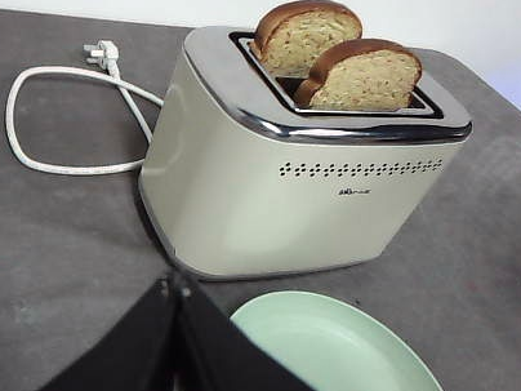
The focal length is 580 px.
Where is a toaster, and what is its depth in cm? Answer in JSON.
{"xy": [261, 186], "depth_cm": 43.8}
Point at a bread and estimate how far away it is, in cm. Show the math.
Pixel: (361, 75)
Opposite edges: (357, 39), (357, 109)
Span in the image = 109 − 39 = 70 px
Real span ≈ 5.7 cm
Depth = focal length × real span / span in the image = 580 × 5.7 / 70 = 47.2 cm
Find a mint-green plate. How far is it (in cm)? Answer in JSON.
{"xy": [326, 341], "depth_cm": 49.6}
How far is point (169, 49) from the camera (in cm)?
84.4
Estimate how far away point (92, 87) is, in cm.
71.1
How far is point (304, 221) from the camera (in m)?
0.48
